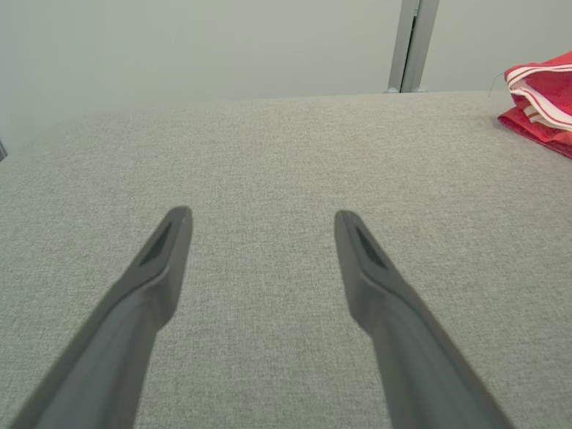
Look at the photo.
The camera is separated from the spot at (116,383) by 6 cm.
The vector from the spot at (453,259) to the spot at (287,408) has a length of 14 cm.
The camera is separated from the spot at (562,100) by 35 cm.
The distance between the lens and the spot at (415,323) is 7 cm.
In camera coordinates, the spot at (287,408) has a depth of 18 cm.
